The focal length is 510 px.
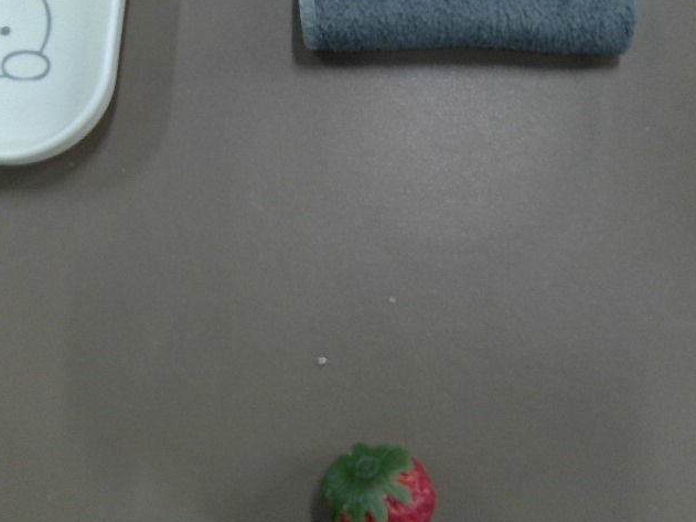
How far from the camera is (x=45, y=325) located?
0.177 m

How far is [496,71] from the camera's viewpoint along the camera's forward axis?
19.2cm

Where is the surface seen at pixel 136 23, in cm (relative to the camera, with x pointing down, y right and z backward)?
(-9.2, -8.2, -19.6)

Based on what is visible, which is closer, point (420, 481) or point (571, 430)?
point (420, 481)

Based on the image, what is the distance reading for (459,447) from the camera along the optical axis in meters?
0.169

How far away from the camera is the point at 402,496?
14.0 centimetres

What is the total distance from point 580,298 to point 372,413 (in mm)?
82

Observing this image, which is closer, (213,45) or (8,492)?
(8,492)

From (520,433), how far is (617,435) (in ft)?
0.106

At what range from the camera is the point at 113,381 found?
173mm

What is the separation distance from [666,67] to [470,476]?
0.167 m

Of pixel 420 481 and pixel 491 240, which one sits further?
pixel 491 240

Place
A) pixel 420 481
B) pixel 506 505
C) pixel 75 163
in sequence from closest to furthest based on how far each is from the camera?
1. pixel 420 481
2. pixel 506 505
3. pixel 75 163

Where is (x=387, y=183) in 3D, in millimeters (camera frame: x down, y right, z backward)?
(-28, 14, -185)

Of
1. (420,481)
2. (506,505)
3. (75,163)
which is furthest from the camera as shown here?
(75,163)

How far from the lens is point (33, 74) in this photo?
19.0 cm

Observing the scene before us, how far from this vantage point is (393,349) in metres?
0.175

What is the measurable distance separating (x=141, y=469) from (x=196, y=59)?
14.8 cm

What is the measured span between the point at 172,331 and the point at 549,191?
0.142 meters

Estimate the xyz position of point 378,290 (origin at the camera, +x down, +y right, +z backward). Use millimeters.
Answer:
(10, 11, -178)

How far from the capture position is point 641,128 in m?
0.188

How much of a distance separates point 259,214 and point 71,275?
69mm

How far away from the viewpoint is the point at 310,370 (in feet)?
0.570
